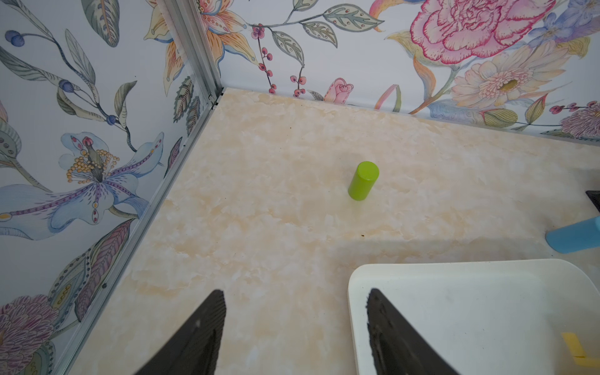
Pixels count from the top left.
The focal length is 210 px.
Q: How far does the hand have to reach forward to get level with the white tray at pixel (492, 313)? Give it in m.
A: about 0.095 m
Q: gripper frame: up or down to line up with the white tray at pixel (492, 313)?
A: down
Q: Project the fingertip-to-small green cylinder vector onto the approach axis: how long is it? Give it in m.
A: about 0.193 m
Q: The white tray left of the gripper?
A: no
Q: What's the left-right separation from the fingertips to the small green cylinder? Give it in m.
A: 0.093 m right
